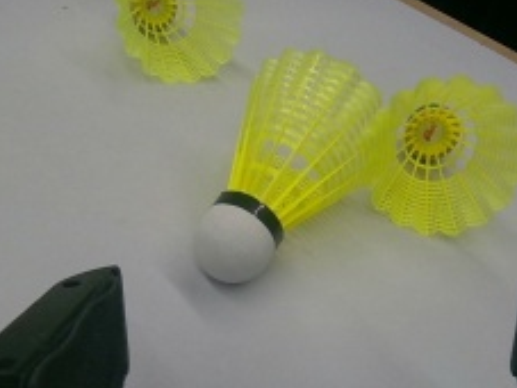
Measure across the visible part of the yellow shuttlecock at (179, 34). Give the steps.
Physical size ≈ 5.9 cm
Edge pixels: (121, 34), (238, 34)
Apparent size = 238 - 121 = 117 px
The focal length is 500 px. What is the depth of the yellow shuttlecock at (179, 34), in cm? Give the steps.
Depth = focal length × physical size / apparent size = 500 × 5.9 / 117 = 25.2 cm
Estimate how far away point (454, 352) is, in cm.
17.1
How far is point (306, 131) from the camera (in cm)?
17.0
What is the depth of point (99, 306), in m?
0.081
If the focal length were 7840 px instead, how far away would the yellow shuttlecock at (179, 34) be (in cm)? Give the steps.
Depth = focal length × physical size / apparent size = 7840 × 5.9 / 117 = 395.4 cm
